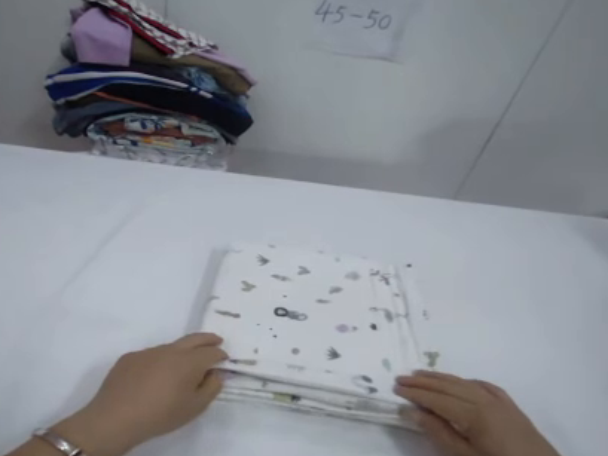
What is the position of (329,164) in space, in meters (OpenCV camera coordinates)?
(0.074, -0.267, 1.581)

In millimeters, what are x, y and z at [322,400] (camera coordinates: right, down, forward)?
(15, 199, 386)

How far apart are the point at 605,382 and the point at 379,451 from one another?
0.999ft

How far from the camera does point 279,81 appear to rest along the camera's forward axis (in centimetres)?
137.7

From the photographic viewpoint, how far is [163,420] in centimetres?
30.0

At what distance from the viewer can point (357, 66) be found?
1.387 metres

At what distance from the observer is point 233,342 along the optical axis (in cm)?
43.3

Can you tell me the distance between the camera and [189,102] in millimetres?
1060

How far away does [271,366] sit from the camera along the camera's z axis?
39.6 cm

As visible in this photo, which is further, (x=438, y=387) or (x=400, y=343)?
(x=400, y=343)

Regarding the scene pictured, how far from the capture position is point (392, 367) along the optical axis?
1.468 ft

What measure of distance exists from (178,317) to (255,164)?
1.116 metres

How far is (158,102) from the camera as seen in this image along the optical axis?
3.376 feet

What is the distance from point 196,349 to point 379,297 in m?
0.257

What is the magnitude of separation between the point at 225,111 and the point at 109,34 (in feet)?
0.998

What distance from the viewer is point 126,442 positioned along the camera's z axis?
0.913 feet

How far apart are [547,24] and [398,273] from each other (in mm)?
1197

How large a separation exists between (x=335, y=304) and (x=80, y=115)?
0.885 m

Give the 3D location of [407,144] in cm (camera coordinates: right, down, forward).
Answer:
(31.7, -34.2, 157.5)
